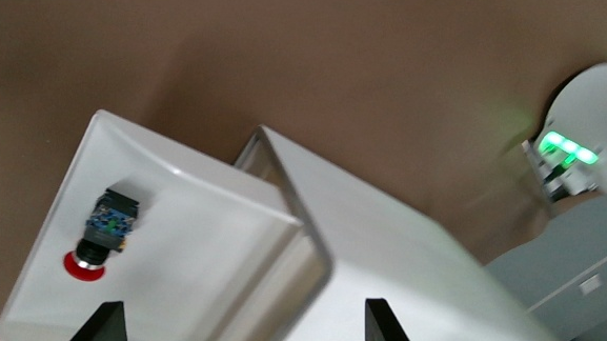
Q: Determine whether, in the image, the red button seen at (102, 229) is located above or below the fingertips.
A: above
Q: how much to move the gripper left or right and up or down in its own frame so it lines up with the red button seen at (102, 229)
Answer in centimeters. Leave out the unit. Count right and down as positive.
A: (-13.3, 2.2)
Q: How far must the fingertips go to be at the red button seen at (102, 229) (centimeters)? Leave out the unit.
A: 22.6
